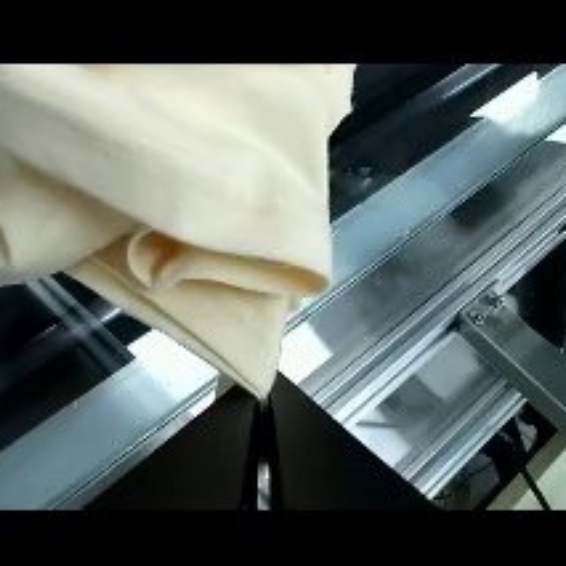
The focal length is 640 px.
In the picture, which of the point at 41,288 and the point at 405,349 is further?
the point at 405,349

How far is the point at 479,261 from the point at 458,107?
10.7 centimetres

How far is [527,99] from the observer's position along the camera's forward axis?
0.367 m

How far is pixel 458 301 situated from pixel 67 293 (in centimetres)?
23.7

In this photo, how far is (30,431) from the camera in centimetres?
23.9

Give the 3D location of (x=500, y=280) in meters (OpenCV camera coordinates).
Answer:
(0.134, -0.002, 0.400)

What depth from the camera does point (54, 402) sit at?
0.242 m

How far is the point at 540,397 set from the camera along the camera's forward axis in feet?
1.073

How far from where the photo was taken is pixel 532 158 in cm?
39.9

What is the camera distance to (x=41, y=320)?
0.748ft

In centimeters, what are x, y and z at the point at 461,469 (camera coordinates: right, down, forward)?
(12.6, 13.1, 45.2)

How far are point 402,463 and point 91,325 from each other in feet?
0.860

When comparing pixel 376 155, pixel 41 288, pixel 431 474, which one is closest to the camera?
pixel 41 288

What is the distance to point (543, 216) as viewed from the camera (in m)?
0.423

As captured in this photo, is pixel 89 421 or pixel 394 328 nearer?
pixel 89 421

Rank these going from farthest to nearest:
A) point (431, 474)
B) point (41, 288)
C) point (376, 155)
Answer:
point (431, 474), point (376, 155), point (41, 288)

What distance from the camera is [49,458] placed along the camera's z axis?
0.814 feet

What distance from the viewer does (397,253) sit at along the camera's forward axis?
1.134ft

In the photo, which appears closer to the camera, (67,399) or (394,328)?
(67,399)

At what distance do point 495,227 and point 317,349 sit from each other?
0.489ft

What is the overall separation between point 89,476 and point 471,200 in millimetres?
254

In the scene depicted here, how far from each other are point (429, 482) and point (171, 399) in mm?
240

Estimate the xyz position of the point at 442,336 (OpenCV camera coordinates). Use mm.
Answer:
(94, 31, 380)
